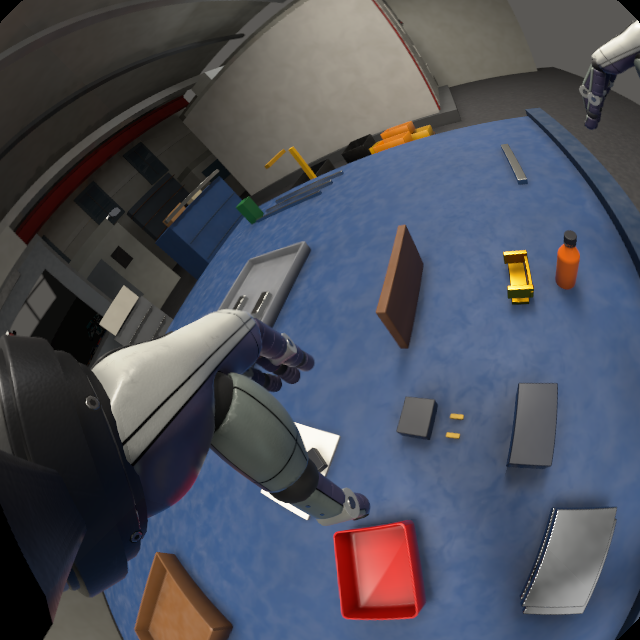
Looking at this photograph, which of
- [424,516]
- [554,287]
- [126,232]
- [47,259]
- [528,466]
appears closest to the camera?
[528,466]

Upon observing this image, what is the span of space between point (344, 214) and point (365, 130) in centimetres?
420.7

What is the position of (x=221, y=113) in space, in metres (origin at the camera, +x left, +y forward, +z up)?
(2.098, 4.120, 4.399)

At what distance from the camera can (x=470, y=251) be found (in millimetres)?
505

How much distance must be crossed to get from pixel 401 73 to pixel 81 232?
950.9 cm

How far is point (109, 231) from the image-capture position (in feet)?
15.859

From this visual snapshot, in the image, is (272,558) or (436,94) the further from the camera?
(436,94)

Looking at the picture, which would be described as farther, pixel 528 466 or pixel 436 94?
pixel 436 94

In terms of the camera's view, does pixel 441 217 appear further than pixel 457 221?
Yes

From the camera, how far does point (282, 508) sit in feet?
1.345

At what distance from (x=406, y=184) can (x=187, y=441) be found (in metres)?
0.981

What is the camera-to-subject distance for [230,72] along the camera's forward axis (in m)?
3.219

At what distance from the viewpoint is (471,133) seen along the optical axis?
799 mm

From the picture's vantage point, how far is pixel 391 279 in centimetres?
42.7

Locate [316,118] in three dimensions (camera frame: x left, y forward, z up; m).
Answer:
(0.064, 3.861, 3.709)

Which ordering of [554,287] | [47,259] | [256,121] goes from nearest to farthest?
[554,287]
[47,259]
[256,121]

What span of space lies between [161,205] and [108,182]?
2.490 m

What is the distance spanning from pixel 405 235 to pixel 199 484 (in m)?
0.786

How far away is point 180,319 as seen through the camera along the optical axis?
1371mm

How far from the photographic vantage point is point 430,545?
0.250 m

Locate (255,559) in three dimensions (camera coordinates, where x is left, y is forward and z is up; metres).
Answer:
(0.128, 0.358, -0.475)

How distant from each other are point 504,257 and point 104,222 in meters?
7.628

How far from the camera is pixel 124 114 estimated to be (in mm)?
3826
